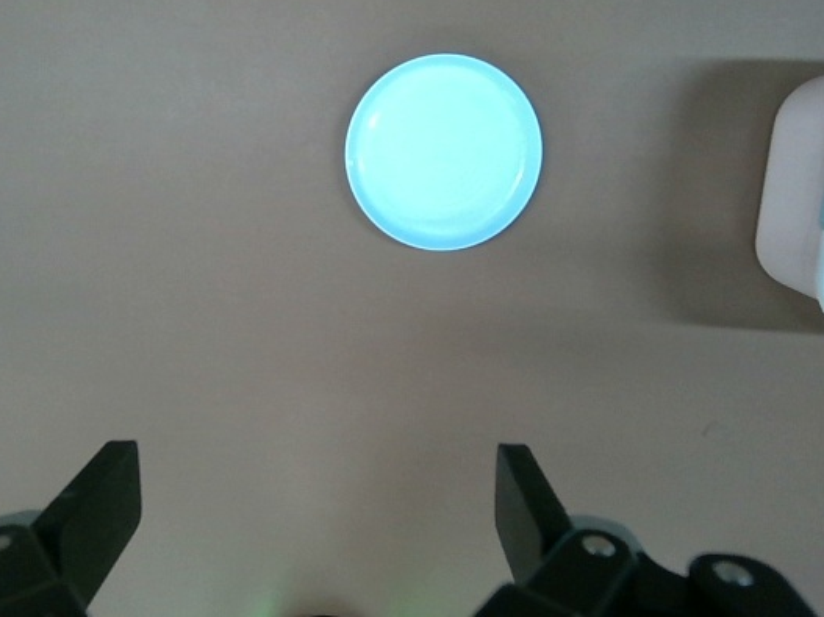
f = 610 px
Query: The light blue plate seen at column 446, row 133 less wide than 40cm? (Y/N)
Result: Y.
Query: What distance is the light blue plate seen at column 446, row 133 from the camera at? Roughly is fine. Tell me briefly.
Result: Somewhere near 59cm.
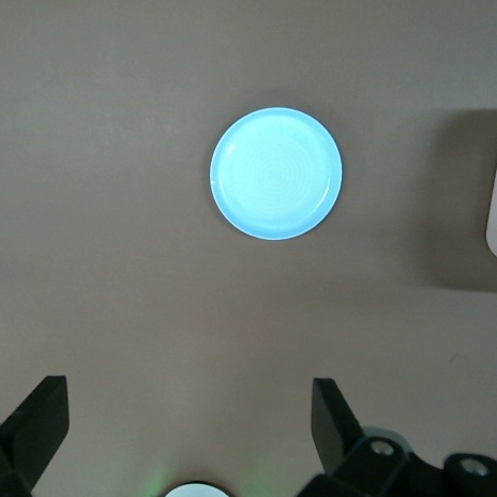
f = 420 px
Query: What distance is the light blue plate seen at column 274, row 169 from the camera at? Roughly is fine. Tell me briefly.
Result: Somewhere near 60cm.
